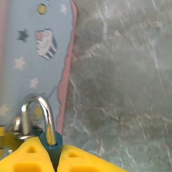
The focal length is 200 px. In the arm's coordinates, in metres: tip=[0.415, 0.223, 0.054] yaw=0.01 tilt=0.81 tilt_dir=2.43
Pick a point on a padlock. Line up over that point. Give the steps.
Padlock: pixel (50, 142)
Spot straight below the gripper: (95, 138)
Gap right in the image ≈ 0.000 m
Gap up in the image ≈ 0.007 m (measured parallel to the ground, though from here the point appears below the landing spot)
Image right, in the arm's axes = (cos(yaw), sin(yaw)) = (cos(0.01), sin(0.01)) = (1.000, 0.010)
Image up, in the arm's axes = (-sin(yaw), cos(yaw)) = (-0.010, 1.000)
Move = gap right × image right + gap up × image up = 0.000 × (1.000, 0.010) + 0.007 × (-0.010, 1.000) = (0.000, 0.007) m
New position = tip + move = (0.415, 0.223) + (0.000, 0.007) = (0.415, 0.230) m
Length of the move = √(0.000² + 0.007²) = 0.007 m
Already lined up (within 0.02 m)? 0.007 < 0.02, so yes
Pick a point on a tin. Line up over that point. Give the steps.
Tin: pixel (32, 42)
Spot straight below the gripper: (95, 138)
Gap right in the image ≈ -0.016 m
Gap up in the image ≈ 0.056 m
Image right, in the arm's axes = (cos(yaw), sin(yaw)) = (cos(0.01), sin(0.01)) = (1.000, 0.010)
Image up, in the arm's axes = (-sin(yaw), cos(yaw)) = (-0.010, 1.000)
Move = gap right × image right + gap up × image up = -0.016 × (1.000, 0.010) + 0.056 × (-0.010, 1.000) = (-0.017, 0.056) m
New position = tip + move = (0.415, 0.223) + (-0.017, 0.056) = (0.398, 0.279) m
Length of the move = √((-0.017)² + 0.056²) = 0.059 m
Already lined up (within 0.02 m)? 0.059 ≥ 0.02, so no
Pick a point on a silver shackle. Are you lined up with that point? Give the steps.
Silver shackle: pixel (47, 112)
Spot straight below the gripper: (95, 138)
Gap right in the image ≈ -0.004 m
Gap up in the image ≈ 0.020 m
Image right, in the arm's axes = (cos(yaw), sin(yaw)) = (cos(0.01), sin(0.01)) = (1.000, 0.010)
Image up, in the arm's axes = (-sin(yaw), cos(yaw)) = (-0.010, 1.000)
Move = gap right × image right + gap up × image up = -0.004 × (1.000, 0.010) + 0.020 × (-0.010, 1.000) = (-0.004, 0.020) m
New position = tip + move = (0.415, 0.223) + (-0.004, 0.020) = (0.411, 0.243) m
Length of the move = √((-0.004)² + 0.020²) = 0.02040 m
Lined up (within 0.02 m)? 0.02040 ≥ 0.02, so no
